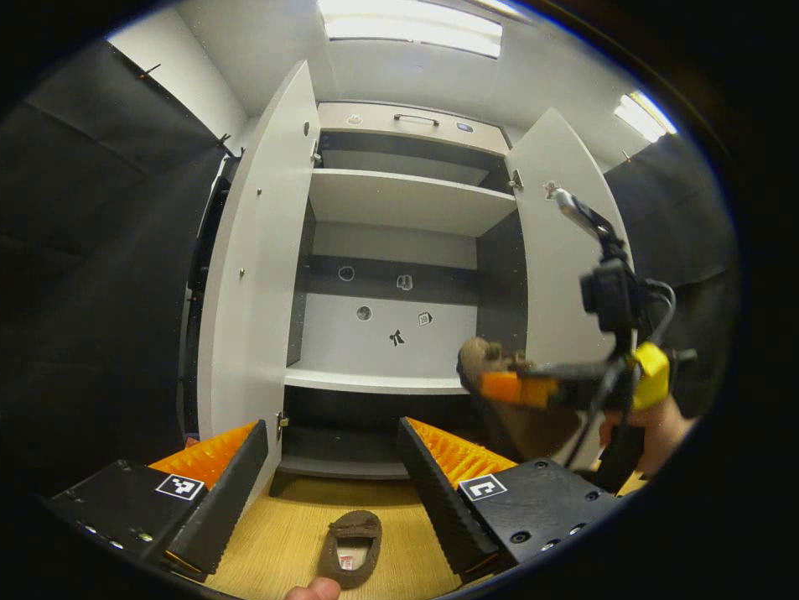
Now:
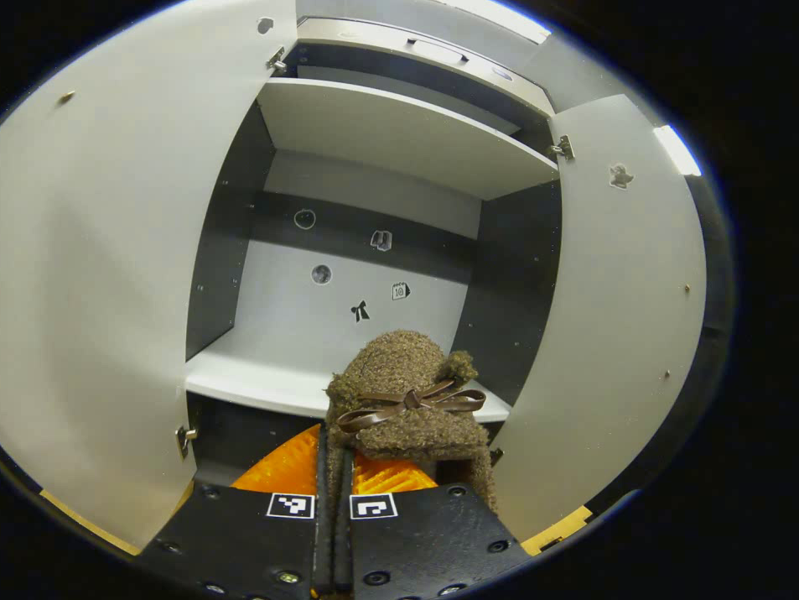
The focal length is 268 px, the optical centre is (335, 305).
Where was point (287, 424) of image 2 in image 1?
[349, 441]
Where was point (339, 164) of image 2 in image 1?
[364, 229]
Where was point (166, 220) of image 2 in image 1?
[279, 260]
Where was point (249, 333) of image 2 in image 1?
[314, 361]
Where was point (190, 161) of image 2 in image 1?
[286, 225]
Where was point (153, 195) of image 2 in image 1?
[275, 242]
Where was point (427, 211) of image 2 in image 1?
[435, 256]
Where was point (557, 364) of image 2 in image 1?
[553, 333]
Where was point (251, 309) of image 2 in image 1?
[311, 346]
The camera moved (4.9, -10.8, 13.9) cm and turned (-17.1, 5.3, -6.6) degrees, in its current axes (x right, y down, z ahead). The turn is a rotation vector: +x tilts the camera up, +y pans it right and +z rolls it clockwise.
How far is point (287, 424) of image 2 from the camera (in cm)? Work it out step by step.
Same point in image 1: (349, 441)
Lens distortion: too large to triangulate
Depth by eye ≈ 54.4 cm
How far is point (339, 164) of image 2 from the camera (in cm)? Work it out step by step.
Same point in image 1: (364, 229)
Lens distortion: too large to triangulate
Depth by eye ≈ 49.1 cm
